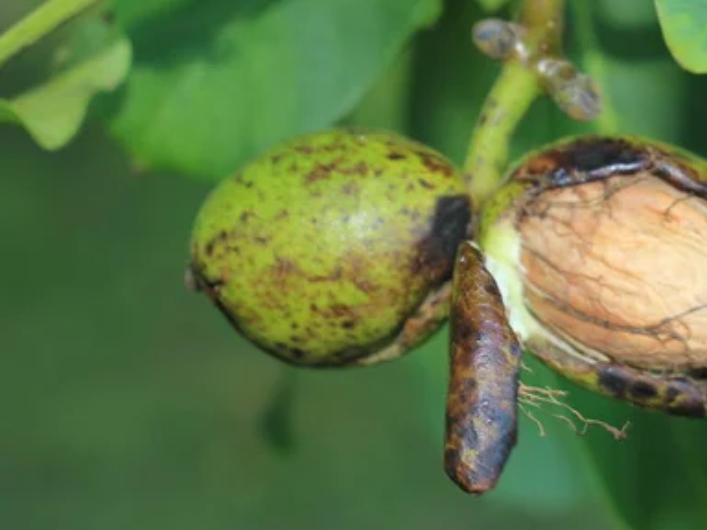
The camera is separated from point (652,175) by 331 millimetres.
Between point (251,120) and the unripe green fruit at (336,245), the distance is 70 millimetres.
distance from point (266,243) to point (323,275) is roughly 11 millimetres
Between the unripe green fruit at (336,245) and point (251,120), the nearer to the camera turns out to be the unripe green fruit at (336,245).
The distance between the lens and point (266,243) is 336 millimetres.
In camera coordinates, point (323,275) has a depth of 334 millimetres.
